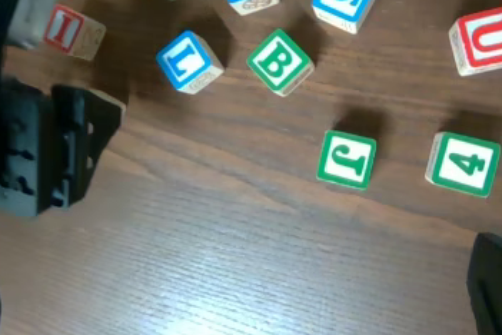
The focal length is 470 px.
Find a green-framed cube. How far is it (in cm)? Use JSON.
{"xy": [351, 149], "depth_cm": 27.4}
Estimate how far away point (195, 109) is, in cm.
33.7
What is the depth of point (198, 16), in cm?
34.0
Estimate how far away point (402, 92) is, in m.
0.295
